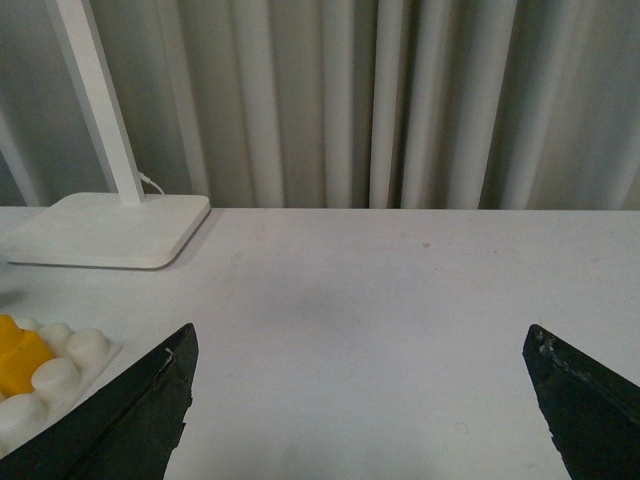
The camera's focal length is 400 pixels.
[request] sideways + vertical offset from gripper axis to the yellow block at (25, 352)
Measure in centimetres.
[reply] The in-plane displacement from the gripper axis to the yellow block at (25, 352) amounts to 20.9 cm left and 12.9 cm down.
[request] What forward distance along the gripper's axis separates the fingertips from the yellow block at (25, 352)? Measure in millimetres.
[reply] The gripper's remaining advance to be level with the yellow block at (25, 352) is 120 mm.
